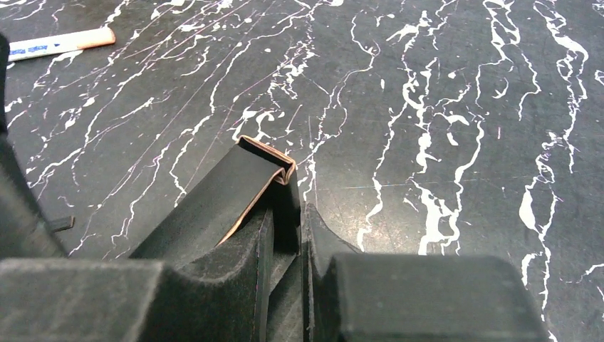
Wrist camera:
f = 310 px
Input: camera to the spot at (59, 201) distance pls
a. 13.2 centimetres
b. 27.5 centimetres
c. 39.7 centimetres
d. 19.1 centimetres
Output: d. 19.1 centimetres
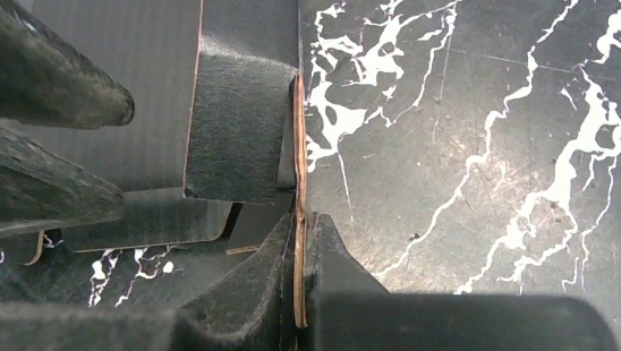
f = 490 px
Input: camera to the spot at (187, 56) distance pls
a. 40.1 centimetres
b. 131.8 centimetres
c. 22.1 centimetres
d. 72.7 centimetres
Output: c. 22.1 centimetres
